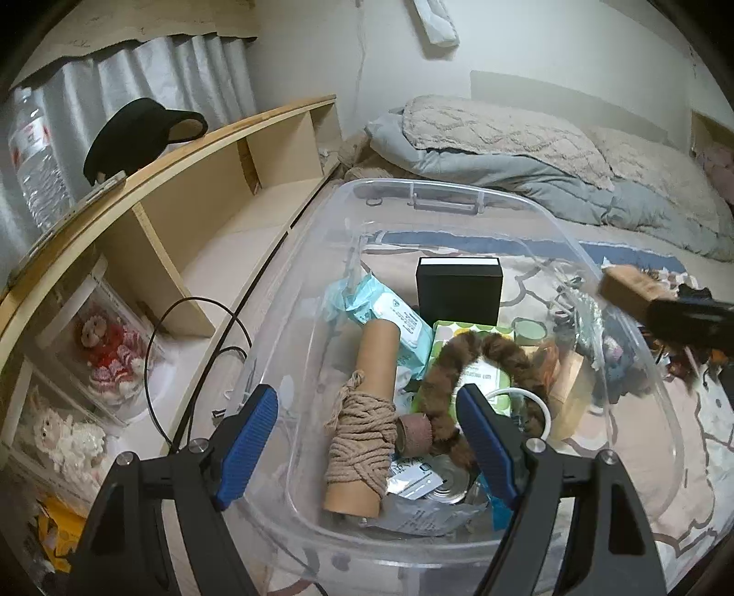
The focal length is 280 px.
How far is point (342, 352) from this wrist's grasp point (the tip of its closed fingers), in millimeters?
249

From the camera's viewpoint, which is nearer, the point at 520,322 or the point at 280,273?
the point at 520,322

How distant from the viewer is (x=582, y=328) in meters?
0.293

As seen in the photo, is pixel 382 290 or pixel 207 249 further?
pixel 207 249

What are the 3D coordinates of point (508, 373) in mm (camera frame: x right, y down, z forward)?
(158, 65, 275)

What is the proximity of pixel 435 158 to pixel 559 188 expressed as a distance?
0.375m

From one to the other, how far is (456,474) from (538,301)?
33.9 cm

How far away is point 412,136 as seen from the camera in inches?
26.17

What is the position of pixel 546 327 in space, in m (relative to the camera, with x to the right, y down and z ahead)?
(0.274, 0.019, 0.362)

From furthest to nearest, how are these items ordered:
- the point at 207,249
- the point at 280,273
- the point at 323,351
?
the point at 207,249 > the point at 280,273 > the point at 323,351

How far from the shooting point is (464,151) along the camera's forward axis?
2.109ft

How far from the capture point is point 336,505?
18.0 centimetres

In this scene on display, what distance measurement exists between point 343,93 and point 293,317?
1.169 metres

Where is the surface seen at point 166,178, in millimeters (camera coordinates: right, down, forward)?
(-269, -186, 280)

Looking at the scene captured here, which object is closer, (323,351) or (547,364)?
(547,364)

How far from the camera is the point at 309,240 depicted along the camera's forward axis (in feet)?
0.714

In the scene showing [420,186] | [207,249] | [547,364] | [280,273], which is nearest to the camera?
[547,364]

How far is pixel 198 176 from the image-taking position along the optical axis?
1.998ft

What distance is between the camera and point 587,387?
0.276 meters

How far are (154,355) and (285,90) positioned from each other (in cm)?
115.7

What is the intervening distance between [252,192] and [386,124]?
0.524 metres

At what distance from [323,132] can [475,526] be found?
4.324ft

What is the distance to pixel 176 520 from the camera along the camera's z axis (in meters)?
0.228

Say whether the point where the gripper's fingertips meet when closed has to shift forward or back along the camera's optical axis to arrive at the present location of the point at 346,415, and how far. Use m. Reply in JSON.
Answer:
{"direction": "forward", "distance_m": 0.099}

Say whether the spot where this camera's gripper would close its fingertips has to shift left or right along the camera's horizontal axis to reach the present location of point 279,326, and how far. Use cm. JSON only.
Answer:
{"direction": "left", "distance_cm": 4.6}

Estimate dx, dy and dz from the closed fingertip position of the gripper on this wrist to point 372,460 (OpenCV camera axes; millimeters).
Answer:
(7, 79, 69)

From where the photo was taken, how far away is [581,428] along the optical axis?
26.1 centimetres
